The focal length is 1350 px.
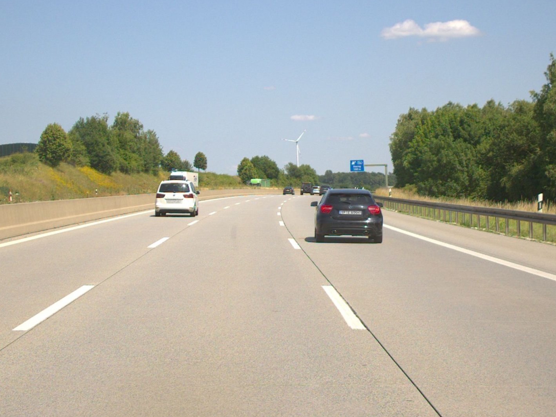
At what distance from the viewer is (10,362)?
11356 mm

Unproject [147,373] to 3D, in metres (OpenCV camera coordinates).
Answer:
(-1.03, 1.29, 10.61)

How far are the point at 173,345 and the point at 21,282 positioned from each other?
7.60m

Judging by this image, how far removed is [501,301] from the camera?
1752cm

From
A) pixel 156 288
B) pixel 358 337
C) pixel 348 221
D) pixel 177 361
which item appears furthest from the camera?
pixel 348 221

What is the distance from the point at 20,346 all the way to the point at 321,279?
9.29m

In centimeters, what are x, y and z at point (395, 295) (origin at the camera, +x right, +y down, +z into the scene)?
(158, 117, 1818)

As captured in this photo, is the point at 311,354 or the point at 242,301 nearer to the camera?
the point at 311,354

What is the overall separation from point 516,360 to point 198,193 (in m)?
48.2

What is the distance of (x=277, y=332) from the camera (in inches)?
537

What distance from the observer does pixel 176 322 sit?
14.5 metres

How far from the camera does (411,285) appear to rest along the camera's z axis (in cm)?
1989

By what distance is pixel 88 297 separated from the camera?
17.5 metres

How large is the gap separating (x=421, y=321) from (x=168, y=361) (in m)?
4.36

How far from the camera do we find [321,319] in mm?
15047

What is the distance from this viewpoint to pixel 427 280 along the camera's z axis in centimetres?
2090

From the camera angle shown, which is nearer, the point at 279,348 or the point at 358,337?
the point at 279,348

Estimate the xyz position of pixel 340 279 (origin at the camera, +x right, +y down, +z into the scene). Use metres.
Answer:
(0.97, 1.11, 21.15)

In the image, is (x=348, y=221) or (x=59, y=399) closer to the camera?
(x=59, y=399)

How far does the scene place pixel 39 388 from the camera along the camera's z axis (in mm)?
9860

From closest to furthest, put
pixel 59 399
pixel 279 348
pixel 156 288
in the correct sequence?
pixel 59 399 < pixel 279 348 < pixel 156 288

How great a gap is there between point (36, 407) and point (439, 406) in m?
2.73

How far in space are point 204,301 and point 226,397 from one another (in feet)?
24.6
